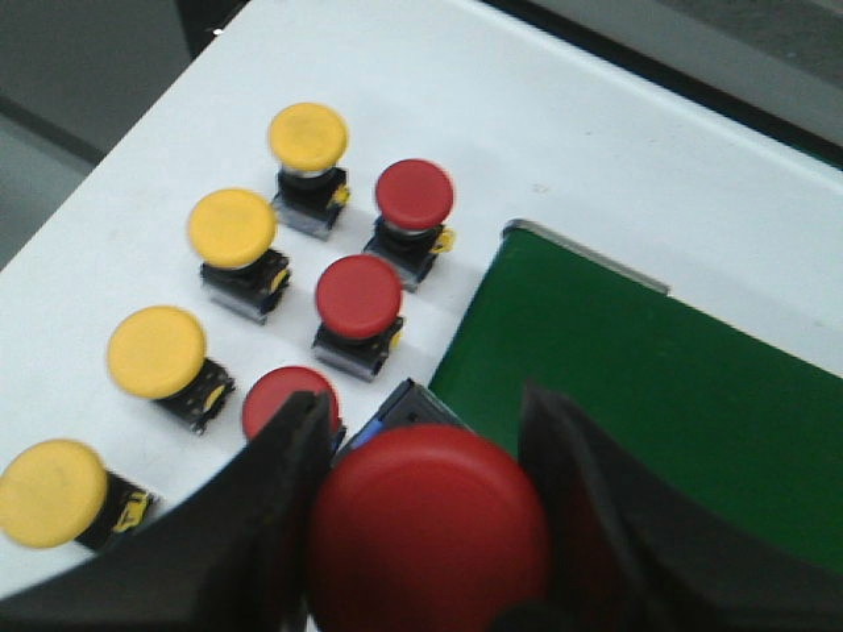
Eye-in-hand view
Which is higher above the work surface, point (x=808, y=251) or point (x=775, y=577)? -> Point (x=775, y=577).
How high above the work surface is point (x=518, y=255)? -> 2.8 inches.
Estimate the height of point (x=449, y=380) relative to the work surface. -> 2.7 inches.
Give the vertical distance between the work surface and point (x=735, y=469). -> 2.7 inches.
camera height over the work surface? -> 13.1 inches.
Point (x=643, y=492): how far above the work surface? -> 9.8 inches.
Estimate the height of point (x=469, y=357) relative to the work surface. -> 2.7 inches.
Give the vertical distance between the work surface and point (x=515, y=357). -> 2.7 inches.
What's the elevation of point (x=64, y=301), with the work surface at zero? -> 0.0 inches.
